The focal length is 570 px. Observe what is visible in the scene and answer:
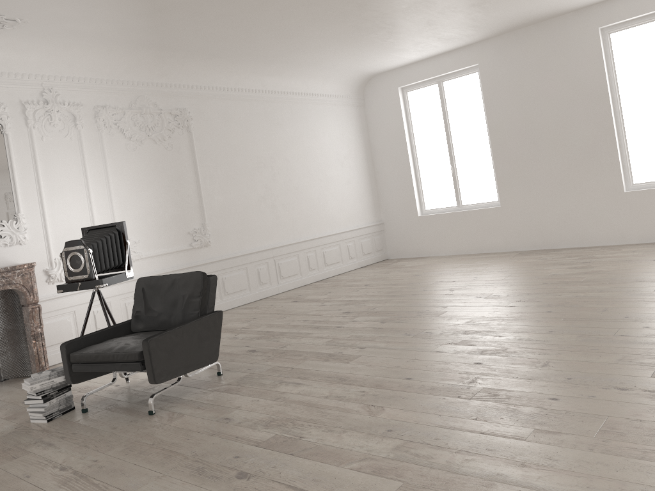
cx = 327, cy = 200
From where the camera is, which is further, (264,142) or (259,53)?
(264,142)

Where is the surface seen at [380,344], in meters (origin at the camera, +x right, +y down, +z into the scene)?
(0.50, 1.35, 5.30)

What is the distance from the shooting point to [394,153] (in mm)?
11590

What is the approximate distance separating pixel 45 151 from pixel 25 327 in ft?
6.90

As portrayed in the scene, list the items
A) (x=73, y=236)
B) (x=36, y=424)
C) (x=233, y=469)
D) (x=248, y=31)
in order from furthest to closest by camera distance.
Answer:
(x=248, y=31) > (x=73, y=236) > (x=36, y=424) > (x=233, y=469)

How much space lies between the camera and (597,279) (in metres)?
6.69

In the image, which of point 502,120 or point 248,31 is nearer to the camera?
point 248,31

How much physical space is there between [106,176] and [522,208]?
270 inches

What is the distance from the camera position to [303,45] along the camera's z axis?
28.4 ft

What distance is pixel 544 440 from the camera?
2941 mm

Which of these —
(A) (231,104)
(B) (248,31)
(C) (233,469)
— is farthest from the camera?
(A) (231,104)

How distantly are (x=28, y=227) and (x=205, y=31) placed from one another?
3.23 metres

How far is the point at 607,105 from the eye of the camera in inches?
352

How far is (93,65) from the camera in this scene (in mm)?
7361

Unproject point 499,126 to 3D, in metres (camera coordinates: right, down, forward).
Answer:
(3.07, -1.31, 10.11)

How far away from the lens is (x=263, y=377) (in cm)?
483

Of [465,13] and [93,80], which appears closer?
[93,80]

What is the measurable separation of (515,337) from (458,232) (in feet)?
19.9

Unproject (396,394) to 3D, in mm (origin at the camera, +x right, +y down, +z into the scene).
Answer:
(482, 1351, 3926)

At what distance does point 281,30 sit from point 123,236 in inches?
145

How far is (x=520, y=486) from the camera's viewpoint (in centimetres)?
255

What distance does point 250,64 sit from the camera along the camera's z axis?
9156 mm

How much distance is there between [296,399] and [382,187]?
8013 millimetres
